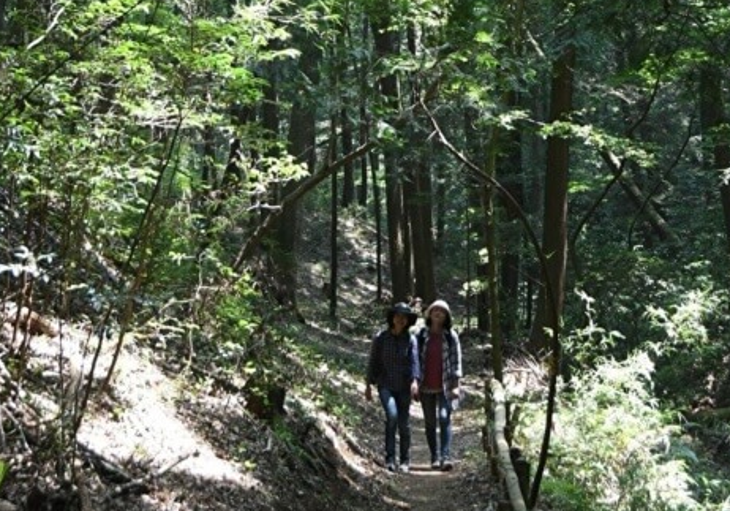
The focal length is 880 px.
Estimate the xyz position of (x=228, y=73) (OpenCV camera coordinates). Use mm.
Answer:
(-1155, -1541, 7522)

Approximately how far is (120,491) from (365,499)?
4.49 m

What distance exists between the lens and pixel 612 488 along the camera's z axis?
9401 mm

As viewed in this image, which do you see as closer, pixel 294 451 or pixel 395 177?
pixel 294 451

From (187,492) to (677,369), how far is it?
12841mm

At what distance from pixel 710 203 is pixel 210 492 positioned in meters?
22.6

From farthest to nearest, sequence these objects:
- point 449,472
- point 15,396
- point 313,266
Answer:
point 313,266 > point 449,472 > point 15,396

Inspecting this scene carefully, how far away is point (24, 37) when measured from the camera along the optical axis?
7.25m

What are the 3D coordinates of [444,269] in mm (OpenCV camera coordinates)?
(3310, 587, 36359)

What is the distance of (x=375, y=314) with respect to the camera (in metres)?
32.5

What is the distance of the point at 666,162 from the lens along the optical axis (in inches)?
1152

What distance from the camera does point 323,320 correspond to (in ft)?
93.7

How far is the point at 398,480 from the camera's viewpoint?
11892 millimetres

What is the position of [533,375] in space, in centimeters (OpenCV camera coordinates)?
(296, 211, 1539)

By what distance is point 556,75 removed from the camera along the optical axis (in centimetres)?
1612

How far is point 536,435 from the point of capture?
11.5 m

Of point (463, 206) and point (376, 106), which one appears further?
point (463, 206)

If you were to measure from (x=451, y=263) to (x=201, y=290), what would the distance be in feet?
88.3

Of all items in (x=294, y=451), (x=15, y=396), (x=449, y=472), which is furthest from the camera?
(x=449, y=472)

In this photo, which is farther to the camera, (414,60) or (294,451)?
(414,60)

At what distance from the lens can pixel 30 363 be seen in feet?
23.0

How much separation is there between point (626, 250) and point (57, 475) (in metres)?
16.7

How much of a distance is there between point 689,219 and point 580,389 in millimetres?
17676
